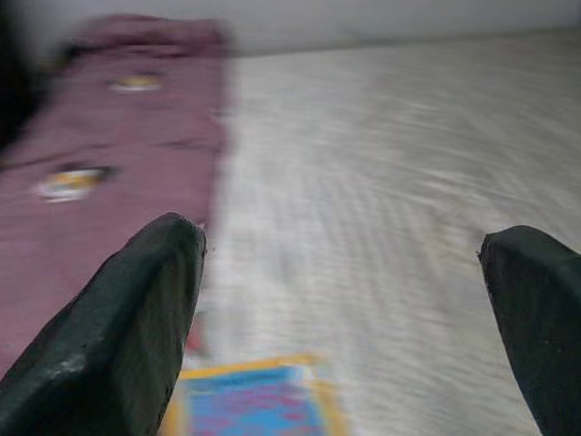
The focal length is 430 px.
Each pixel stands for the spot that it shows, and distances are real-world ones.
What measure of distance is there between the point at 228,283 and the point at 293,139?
1.387ft

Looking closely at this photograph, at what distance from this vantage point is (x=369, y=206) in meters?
0.72

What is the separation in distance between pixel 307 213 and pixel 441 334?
0.29m

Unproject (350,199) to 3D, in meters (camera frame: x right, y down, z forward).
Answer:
(0.102, -0.031, 0.739)

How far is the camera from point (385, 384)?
0.47 meters

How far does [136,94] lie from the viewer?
1.10m

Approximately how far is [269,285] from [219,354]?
0.12 meters

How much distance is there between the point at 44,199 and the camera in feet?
2.53

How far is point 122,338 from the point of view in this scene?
62 mm

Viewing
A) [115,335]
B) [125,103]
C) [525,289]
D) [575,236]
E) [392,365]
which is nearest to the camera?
[115,335]

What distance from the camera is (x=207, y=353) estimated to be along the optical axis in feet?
1.66

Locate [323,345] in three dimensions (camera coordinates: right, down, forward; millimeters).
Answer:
(39, 151, 512)

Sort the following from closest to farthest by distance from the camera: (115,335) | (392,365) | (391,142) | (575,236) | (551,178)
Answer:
(115,335) < (392,365) < (575,236) < (551,178) < (391,142)

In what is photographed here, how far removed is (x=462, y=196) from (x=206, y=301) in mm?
453

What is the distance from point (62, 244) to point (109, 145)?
1.012 feet

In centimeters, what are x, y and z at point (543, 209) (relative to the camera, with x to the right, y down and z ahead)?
(41.0, -1.4, 68.5)

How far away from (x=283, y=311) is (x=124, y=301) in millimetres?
503

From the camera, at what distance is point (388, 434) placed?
0.42 m

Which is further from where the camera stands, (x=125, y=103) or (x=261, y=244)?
(x=125, y=103)

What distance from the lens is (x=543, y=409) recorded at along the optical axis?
7.8cm

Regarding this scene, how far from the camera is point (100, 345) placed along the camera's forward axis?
59 mm

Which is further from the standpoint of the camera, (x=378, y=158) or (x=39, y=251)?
(x=378, y=158)

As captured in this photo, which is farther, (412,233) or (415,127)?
(415,127)
